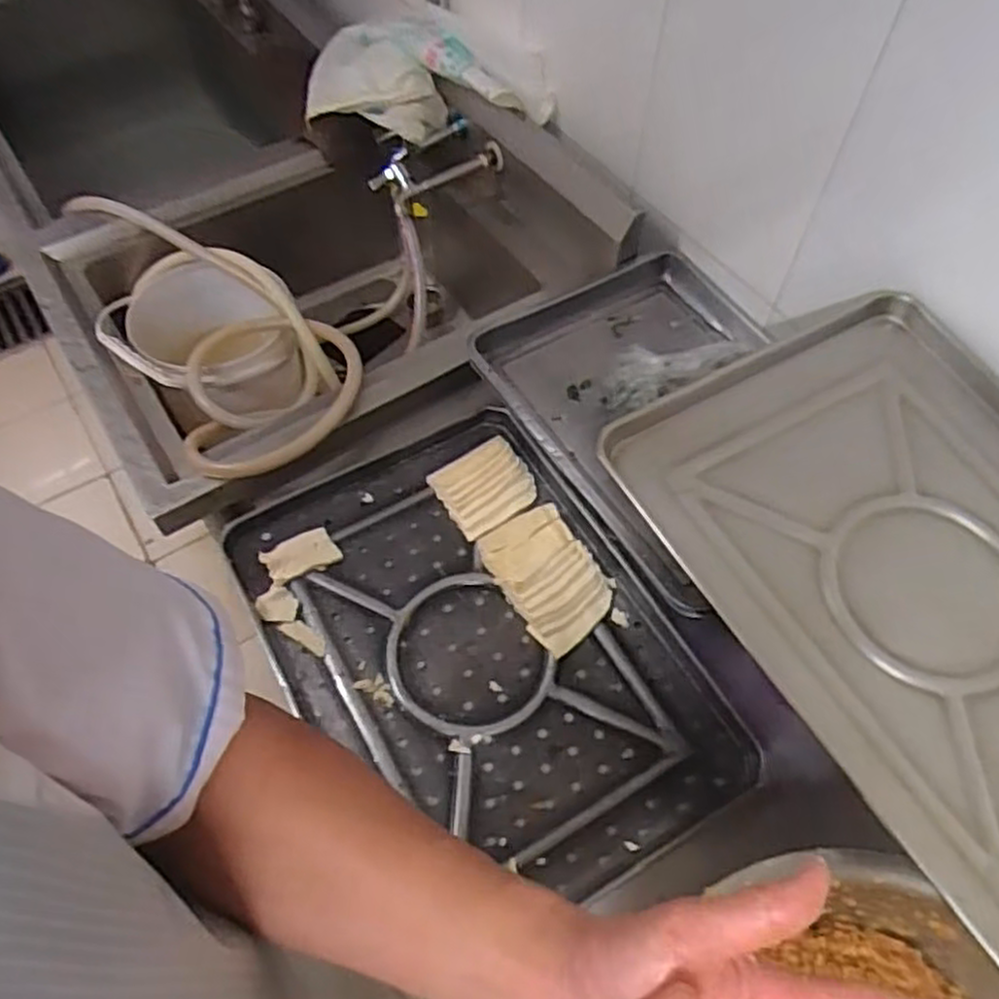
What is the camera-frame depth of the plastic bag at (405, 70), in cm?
121.4
